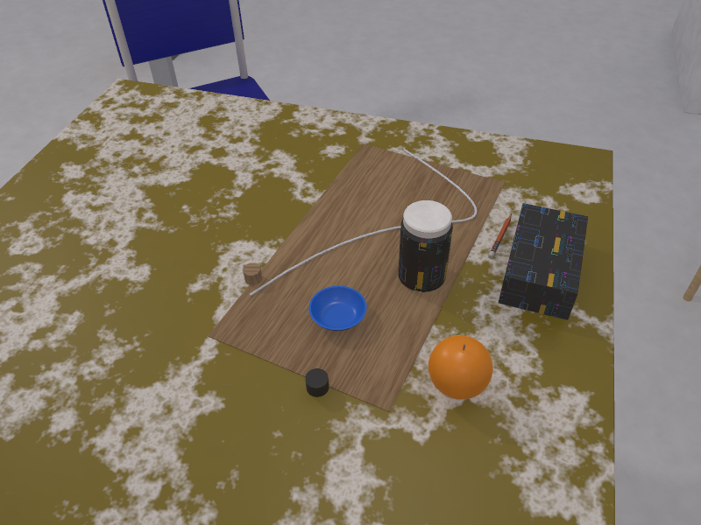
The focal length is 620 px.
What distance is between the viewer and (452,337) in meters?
0.795

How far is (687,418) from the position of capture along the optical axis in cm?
178.7

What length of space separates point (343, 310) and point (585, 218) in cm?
40.0

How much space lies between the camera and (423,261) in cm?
88.1

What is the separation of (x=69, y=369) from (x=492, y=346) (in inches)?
22.85

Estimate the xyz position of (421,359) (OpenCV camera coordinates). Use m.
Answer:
(0.098, 0.132, 0.853)

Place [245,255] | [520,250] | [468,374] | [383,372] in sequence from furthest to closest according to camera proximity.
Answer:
[245,255] > [520,250] > [383,372] > [468,374]

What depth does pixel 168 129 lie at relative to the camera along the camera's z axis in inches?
49.27

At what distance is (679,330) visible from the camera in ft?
6.589

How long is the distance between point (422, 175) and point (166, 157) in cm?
48.6

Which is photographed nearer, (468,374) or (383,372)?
(468,374)

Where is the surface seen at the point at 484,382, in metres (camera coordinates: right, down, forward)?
(0.165, 0.149, 0.769)

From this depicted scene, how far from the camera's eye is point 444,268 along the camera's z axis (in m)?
0.911

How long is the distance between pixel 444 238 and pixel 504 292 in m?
0.126

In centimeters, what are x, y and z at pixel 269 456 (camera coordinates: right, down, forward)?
(-9.8, 23.6, 75.7)

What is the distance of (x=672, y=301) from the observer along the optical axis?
209.3 cm

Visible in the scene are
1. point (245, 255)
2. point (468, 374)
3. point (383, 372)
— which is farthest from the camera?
point (245, 255)

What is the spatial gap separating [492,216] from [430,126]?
28.4 cm

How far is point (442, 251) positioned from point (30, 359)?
0.591 m

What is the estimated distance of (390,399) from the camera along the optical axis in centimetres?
80.8

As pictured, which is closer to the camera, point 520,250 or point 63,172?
point 520,250

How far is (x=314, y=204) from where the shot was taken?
3.554 feet

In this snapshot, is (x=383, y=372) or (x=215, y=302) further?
(x=215, y=302)
